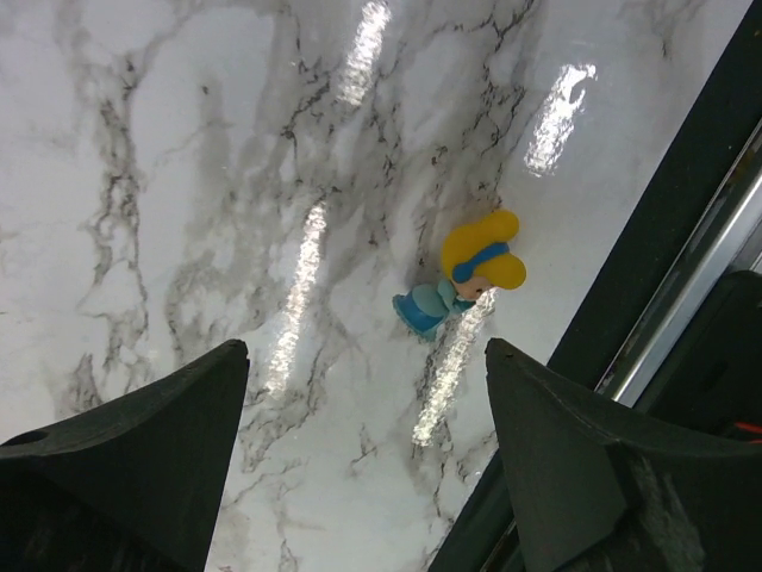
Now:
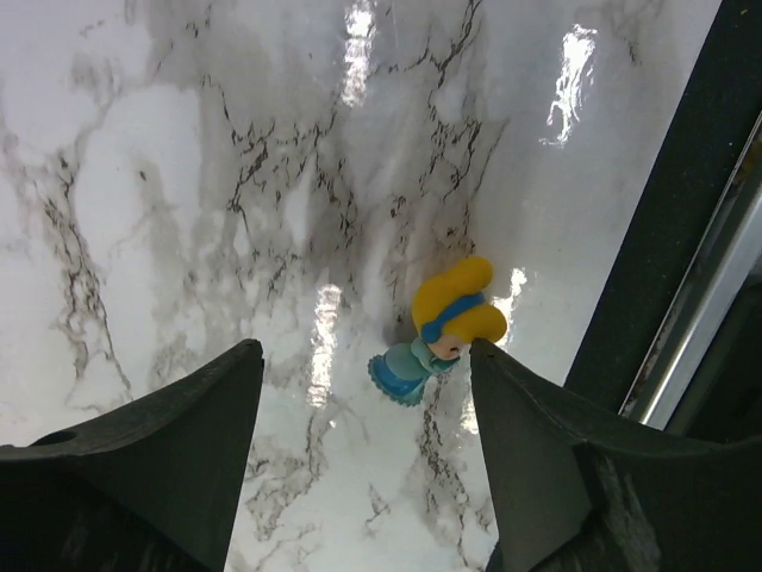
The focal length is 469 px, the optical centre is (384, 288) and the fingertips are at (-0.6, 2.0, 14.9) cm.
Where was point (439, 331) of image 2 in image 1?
[471, 272]
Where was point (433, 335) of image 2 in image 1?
[464, 275]
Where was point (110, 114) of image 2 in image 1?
[186, 27]
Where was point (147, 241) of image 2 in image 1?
[196, 154]
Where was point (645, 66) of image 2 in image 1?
[674, 62]
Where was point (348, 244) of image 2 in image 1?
[387, 185]
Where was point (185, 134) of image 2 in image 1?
[254, 56]
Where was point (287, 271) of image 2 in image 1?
[325, 202]
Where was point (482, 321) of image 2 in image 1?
[507, 268]
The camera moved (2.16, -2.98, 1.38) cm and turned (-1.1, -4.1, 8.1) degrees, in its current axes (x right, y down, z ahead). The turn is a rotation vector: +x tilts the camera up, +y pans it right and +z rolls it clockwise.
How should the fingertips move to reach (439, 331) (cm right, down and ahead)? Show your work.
In image 1: (471, 272)
Lens distortion: small
With the camera's turn undone = (471, 272) rotated by (1.1, 4.1, -8.1) degrees = (502, 248)
Parallax in y = 248 - 331 = -83 px
Pixels from centre = 248 - 288 = -40 px
Depth = (focal length * move down - pixels from centre * move ahead) / parallax = (469 * (-2.98) - (-40) * 1.38) / (-83) = (-1397.62 - (-55.2)) / (-83) = -1342.42 / (-83) = 16.2 cm
Right of the camera = (x - centre x) * depth / focal length = (439 - 384) * 16.2 / 469 = 1.9 cm
Down from the camera = (y - centre y) * depth / focal length = (331 - 288) * 16.2 / 469 = 1.5 cm
From the fingertips = (right, down, depth) - fingertips = (1.9, 1.5, 16.2) - (-0.6, 2.0, 14.9) = (2.5, -0.5, 1.3) cm
Would closing now pinch that exact spot? maybe
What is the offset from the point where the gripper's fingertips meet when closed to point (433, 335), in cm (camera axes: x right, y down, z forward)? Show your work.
In image 1: (464, 275)
Lens distortion: small
With the camera's turn undone = (464, 275) rotated by (1.1, 4.1, -8.1) degrees = (496, 252)
Parallax in y = 252 - 335 = -83 px
Pixels from centre = 252 - 288 = -36 px
Depth = (focal length * move down - pixels from centre * move ahead) / parallax = (469 * (-2.98) - (-36) * 1.38) / (-83) = (-1397.62 - (-49.68)) / (-83) = -1347.94 / (-83) = 16.2 cm
Right of the camera = (x - centre x) * depth / focal length = (433 - 384) * 16.2 / 469 = 1.7 cm
Down from the camera = (y - centre y) * depth / focal length = (335 - 288) * 16.2 / 469 = 1.6 cm
From the fingertips = (right, down, depth) - fingertips = (1.7, 1.6, 16.2) - (-0.6, 2.0, 14.9) = (2.3, -0.4, 1.3) cm
Would closing now pinch that exact spot? maybe
